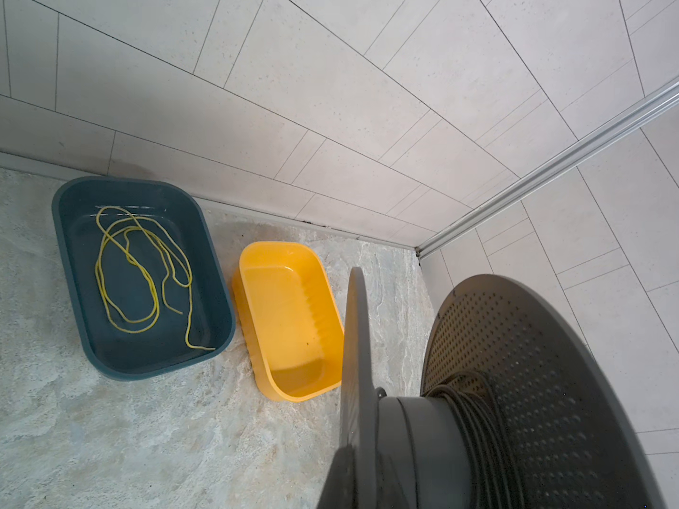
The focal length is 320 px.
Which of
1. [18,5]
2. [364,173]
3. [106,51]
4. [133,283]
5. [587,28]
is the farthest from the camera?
[364,173]

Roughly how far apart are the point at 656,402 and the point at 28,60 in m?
1.08

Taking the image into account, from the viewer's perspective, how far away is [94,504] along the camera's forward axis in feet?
1.07

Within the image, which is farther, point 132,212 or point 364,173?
point 364,173

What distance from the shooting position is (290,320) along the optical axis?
0.57 m

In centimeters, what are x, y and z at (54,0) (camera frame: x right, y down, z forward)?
(-27.0, -22.5, 33.7)

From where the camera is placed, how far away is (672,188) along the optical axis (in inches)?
23.87

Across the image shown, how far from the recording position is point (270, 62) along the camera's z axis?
1.412ft

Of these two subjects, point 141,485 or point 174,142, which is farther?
point 174,142

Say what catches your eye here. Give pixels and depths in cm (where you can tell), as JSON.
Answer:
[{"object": "yellow tub", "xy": [290, 318], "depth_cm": 57.4}, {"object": "grey spool", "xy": [531, 397]}]

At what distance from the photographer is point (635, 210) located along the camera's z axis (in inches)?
25.33

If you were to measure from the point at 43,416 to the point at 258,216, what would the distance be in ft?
1.36

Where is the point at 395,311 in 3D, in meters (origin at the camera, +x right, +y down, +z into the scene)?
(0.138, 0.137, 0.778)

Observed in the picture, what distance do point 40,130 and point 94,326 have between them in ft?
0.81

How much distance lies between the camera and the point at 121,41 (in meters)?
0.38

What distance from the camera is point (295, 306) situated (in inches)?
23.33

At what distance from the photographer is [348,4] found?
0.39m

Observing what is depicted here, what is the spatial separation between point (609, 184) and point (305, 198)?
66.4 centimetres
